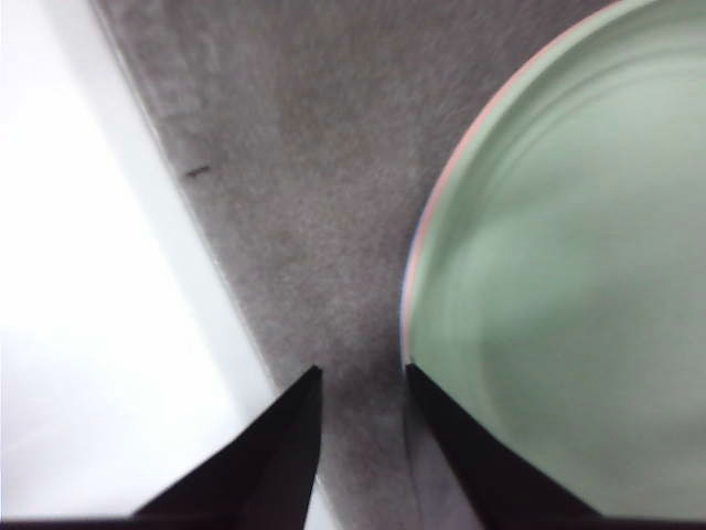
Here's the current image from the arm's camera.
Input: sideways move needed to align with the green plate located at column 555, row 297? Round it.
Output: About 0.07 m right, I think.
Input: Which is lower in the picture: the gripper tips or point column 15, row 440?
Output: In the picture, point column 15, row 440 appears lower than the gripper tips.
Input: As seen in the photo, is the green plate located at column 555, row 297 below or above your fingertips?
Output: In the photo, the green plate located at column 555, row 297 is above the fingertips.
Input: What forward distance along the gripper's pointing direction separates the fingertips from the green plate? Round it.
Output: That'd be 0.06 m.
